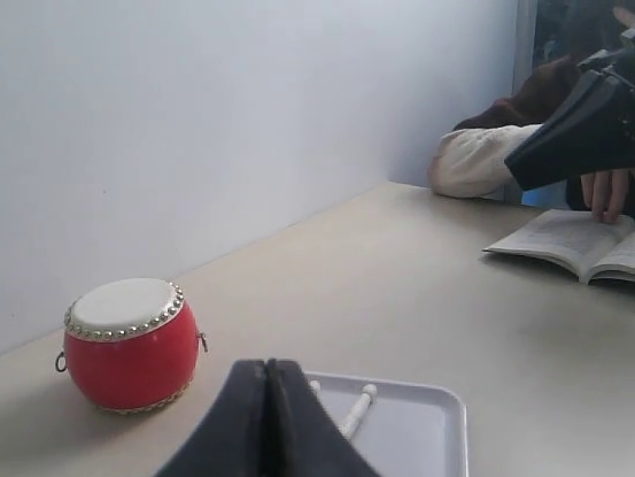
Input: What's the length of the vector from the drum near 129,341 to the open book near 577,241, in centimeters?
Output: 60.8 cm.
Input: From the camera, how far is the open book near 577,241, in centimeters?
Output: 77.3 cm.
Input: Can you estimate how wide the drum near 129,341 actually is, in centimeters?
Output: 13.4 cm.
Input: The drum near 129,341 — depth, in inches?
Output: 21.0 in.
